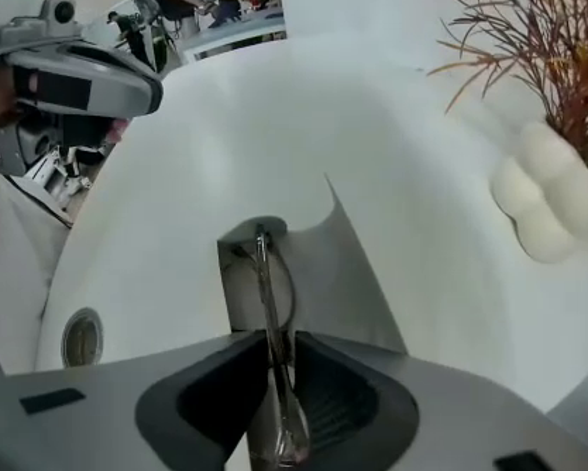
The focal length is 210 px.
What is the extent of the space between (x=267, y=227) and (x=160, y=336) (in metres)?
0.112

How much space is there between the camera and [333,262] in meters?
0.140

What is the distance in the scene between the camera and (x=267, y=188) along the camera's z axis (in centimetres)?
18.1

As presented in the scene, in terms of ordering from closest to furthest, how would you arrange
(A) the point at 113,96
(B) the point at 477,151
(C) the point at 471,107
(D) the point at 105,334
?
(A) the point at 113,96, (D) the point at 105,334, (B) the point at 477,151, (C) the point at 471,107

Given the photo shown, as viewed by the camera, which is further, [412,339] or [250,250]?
[250,250]

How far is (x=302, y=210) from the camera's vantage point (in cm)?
16.4

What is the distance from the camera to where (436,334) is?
0.356ft

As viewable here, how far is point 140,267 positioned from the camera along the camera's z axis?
6.28 inches

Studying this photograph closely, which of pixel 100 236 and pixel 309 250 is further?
pixel 100 236

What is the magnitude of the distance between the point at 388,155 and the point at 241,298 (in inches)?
6.86

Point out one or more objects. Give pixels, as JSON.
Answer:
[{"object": "grey glasses case", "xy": [368, 286]}]

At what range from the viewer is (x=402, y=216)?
14.9 cm

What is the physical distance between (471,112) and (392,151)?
0.155 m

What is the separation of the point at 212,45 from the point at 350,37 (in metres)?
0.860

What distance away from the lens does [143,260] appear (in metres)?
0.163

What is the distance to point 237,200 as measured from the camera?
0.179 metres

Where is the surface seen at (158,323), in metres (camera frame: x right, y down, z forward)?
(-0.098, 0.065, 0.134)

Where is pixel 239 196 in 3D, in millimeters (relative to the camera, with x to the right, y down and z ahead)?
(-48, -34, 181)
